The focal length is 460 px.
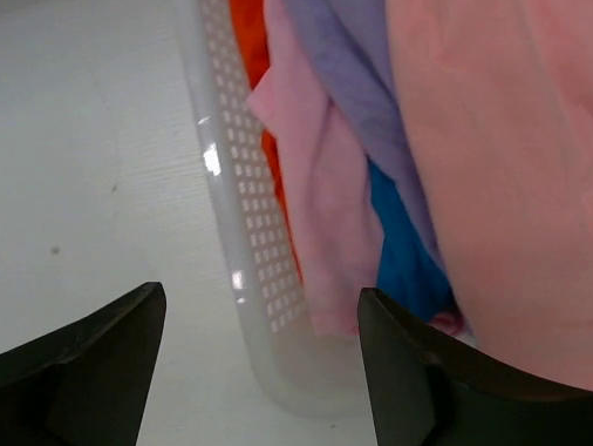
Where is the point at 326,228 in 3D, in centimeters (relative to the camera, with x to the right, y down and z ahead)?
(1.8, 0.4, 28.0)

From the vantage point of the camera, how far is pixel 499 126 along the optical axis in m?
0.227

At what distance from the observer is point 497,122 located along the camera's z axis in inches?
8.94

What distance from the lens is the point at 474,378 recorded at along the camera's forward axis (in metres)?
0.077

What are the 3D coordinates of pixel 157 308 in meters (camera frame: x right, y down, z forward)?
(-0.044, 0.027, 0.143)

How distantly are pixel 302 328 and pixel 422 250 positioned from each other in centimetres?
10.0

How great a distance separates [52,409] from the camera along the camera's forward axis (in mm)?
74

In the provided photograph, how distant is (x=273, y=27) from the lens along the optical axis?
28.2 centimetres

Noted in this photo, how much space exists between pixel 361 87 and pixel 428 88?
0.048 m

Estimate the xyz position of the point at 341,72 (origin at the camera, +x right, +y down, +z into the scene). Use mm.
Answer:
(25, -85, 267)

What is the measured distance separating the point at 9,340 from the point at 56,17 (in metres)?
0.274

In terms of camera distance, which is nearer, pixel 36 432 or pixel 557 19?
pixel 36 432

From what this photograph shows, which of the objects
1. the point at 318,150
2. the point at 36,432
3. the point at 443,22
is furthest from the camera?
the point at 318,150

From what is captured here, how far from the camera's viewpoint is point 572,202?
23.2 centimetres

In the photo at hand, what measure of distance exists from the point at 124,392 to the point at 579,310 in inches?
8.76

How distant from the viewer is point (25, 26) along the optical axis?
14.83 inches

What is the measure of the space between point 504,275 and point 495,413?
19.5 cm

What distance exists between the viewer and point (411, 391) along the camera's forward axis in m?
0.091

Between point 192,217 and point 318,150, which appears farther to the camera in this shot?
point 192,217

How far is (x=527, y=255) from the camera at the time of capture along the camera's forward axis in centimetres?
23.3

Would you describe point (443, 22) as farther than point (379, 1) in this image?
No

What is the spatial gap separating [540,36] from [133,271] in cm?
31.5

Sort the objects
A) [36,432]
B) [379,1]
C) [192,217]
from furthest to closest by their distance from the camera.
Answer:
1. [192,217]
2. [379,1]
3. [36,432]
